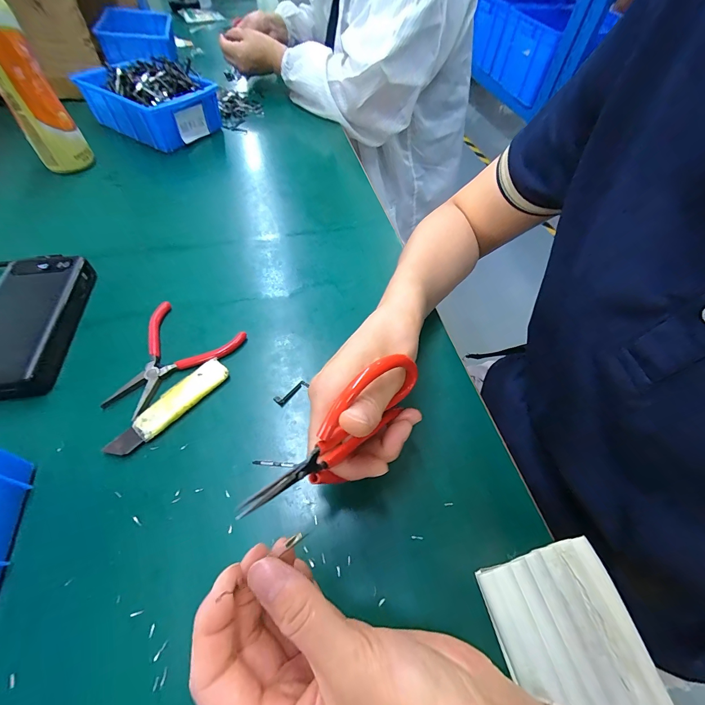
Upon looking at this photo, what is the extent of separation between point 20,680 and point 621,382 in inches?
15.46

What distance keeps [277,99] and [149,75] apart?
9.08 inches

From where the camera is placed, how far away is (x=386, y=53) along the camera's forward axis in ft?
1.704

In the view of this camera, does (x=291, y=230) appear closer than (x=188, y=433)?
No

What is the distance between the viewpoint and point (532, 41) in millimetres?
1701

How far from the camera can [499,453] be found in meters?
0.269

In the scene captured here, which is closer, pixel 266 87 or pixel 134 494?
pixel 134 494

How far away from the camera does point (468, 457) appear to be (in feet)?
0.864

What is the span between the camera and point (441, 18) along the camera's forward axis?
21.51 inches

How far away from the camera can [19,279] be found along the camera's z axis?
32.9 centimetres

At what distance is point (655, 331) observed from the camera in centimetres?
19.5

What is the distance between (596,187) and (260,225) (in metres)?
0.359

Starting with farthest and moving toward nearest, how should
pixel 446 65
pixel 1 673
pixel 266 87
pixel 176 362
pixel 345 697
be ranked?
pixel 266 87 > pixel 446 65 > pixel 176 362 > pixel 1 673 > pixel 345 697

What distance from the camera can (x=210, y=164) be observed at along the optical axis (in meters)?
0.575

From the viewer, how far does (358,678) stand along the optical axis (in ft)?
0.389

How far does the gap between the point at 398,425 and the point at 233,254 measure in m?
0.301

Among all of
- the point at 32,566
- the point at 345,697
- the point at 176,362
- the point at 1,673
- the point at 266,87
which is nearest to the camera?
the point at 345,697

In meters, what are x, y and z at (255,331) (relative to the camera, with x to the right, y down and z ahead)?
(-0.097, -0.021, 0.333)

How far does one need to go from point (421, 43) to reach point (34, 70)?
0.551 meters

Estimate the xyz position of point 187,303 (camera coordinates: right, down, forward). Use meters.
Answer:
(-0.174, -0.051, 0.350)

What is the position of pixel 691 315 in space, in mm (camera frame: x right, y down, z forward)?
(181, -20, 178)

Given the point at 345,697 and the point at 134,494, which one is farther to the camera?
the point at 134,494

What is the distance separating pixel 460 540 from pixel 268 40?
947 millimetres
